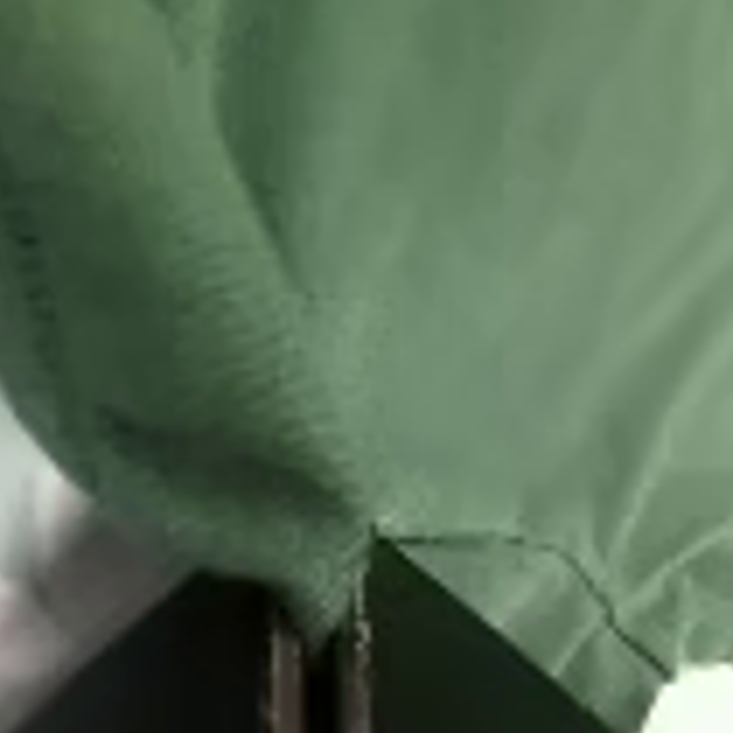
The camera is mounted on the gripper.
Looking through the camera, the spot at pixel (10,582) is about 0.20 m away.
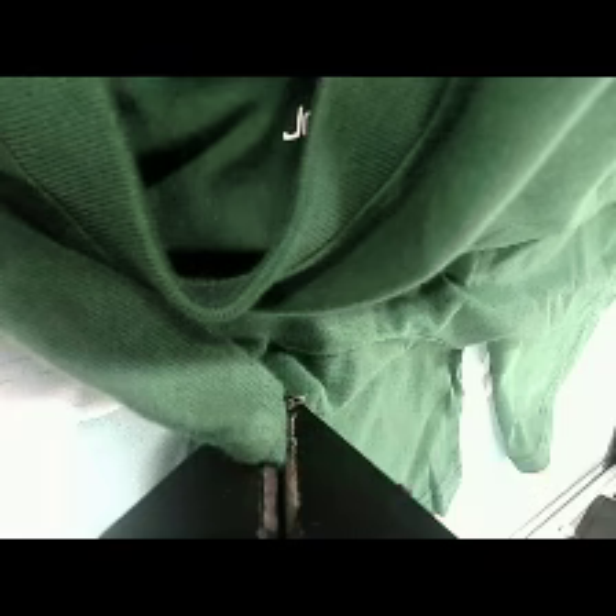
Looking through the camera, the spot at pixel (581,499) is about 0.57 m away.
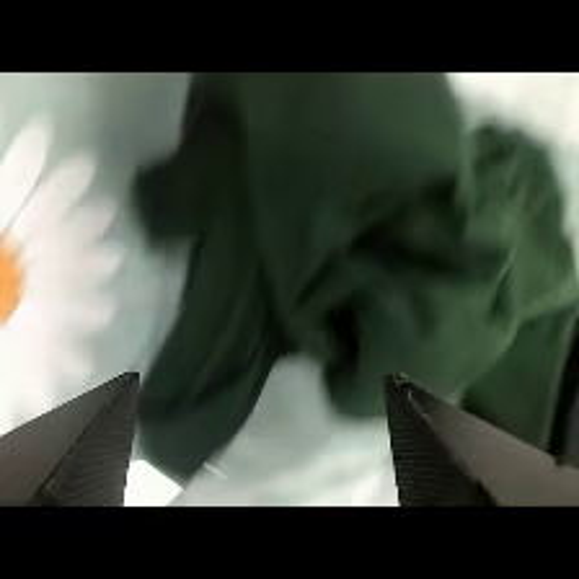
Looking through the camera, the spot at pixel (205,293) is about 0.29 m away.
